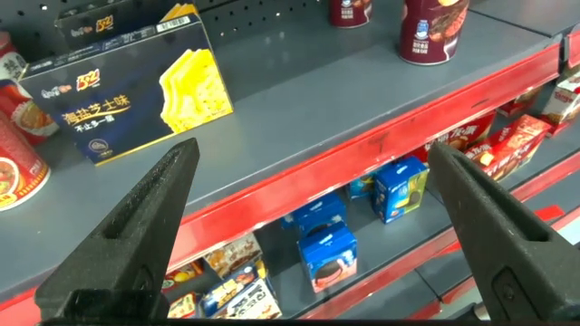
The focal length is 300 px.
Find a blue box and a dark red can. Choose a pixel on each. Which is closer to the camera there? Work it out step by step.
Blue box: pixel (327, 248), depth ≈ 51.3 cm
Dark red can: pixel (433, 17), depth ≈ 31.6 cm
Comparison: 31.6 < 51.3
Answer: dark red can
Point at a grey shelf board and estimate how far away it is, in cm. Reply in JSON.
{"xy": [321, 81], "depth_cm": 36.2}
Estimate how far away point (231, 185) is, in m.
0.269
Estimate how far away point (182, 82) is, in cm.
29.4
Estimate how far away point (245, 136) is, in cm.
31.3
